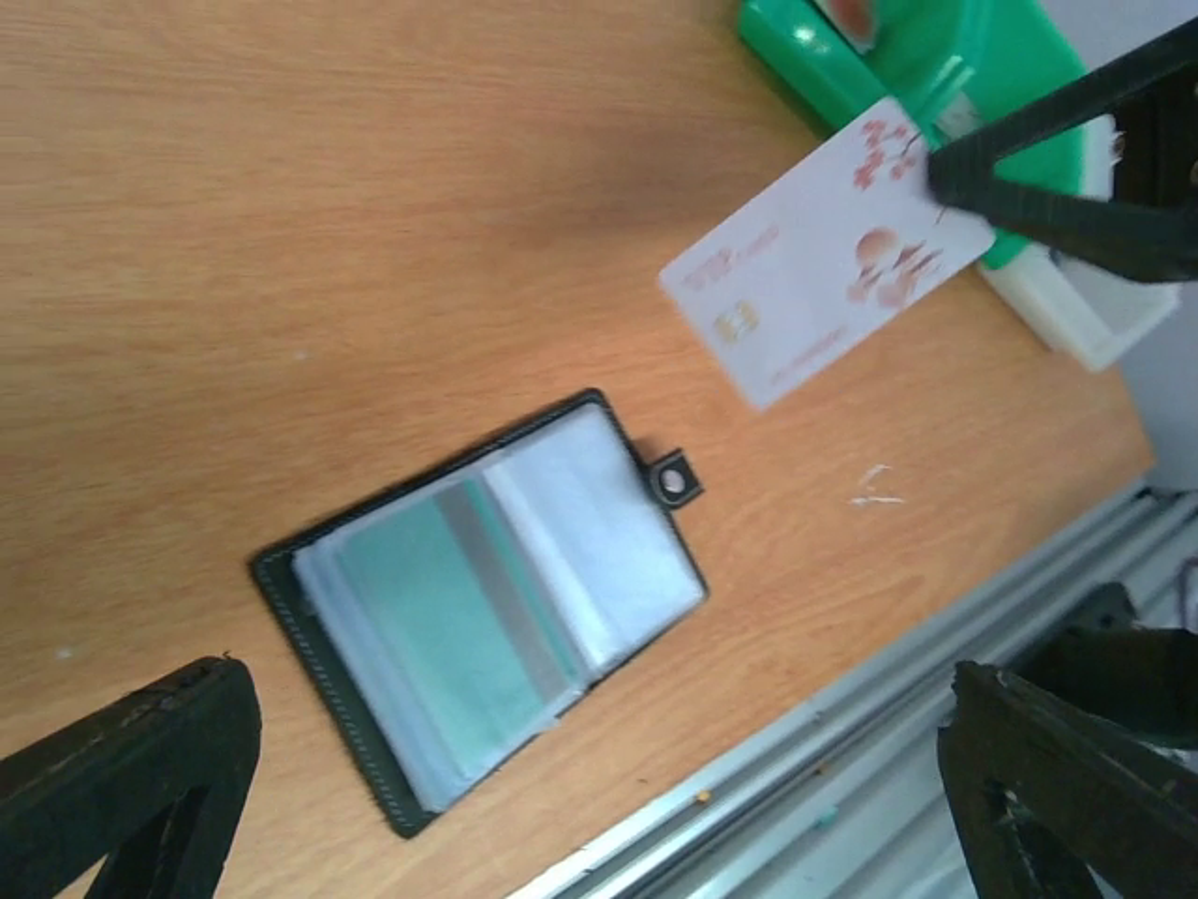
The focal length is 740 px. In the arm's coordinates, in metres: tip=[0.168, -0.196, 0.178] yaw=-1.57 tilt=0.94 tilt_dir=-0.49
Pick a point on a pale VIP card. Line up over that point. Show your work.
Pale VIP card: pixel (847, 238)
Going straight down, the gripper lands at: (307, 697)
Error right in the picture ≈ 0.104 m
Error up in the picture ≈ 0.130 m
Picture right, in the arm's axes = (cos(yaw), sin(yaw)) = (cos(-1.57), sin(-1.57)) = (0.001, -1.000)
Picture up, in the arm's axes = (-sin(yaw), cos(yaw)) = (1.000, 0.001)
Move = error right * picture right + error up * picture up = 0.104 * (0.001, -1.000) + 0.130 * (1.000, 0.001) = (0.130, -0.104) m
Goal = tip + move = (0.168, -0.196) + (0.130, -0.104) = (0.298, -0.300) m
Length of the move = sqrt(0.130^2 + (-0.104)^2) = 0.166 m
Already lined up (within 0.02 m)? 0.166 >= 0.02, so no
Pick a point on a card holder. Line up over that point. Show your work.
Card holder: pixel (452, 609)
Going straight down, the gripper lands at: (307, 697)
Error right in the picture ≈ 0.041 m
Error up in the picture ≈ 0.030 m
Picture right, in the arm's axes = (cos(yaw), sin(yaw)) = (cos(-1.57), sin(-1.57)) = (0.001, -1.000)
Picture up, in the arm's axes = (-sin(yaw), cos(yaw)) = (1.000, 0.001)
Move = error right * picture right + error up * picture up = 0.041 * (0.001, -1.000) + 0.030 * (1.000, 0.001) = (0.030, -0.041) m
Goal = tip + move = (0.168, -0.196) + (0.030, -0.041) = (0.198, -0.237) m
Length of the move = sqrt(0.030^2 + (-0.041)^2) = 0.051 m
Already lined up (within 0.02 m)? 0.051 >= 0.02, so no
